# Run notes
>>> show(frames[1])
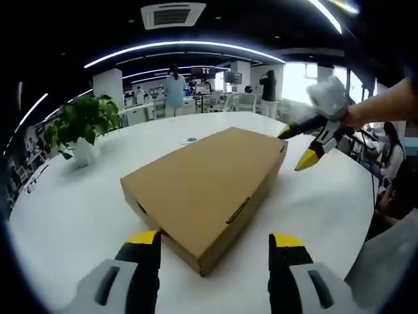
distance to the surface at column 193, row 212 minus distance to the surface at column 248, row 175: -48 mm
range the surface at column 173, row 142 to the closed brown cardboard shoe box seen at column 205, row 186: 422 mm
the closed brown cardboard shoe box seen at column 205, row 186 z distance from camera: 146 mm
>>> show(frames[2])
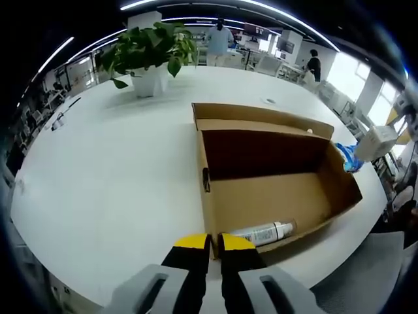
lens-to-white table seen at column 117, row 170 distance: 230 mm
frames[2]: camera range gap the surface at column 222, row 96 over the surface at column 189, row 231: 265 mm
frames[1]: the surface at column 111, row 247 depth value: 154 mm
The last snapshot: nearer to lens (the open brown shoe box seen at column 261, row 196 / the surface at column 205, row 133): the surface at column 205, row 133
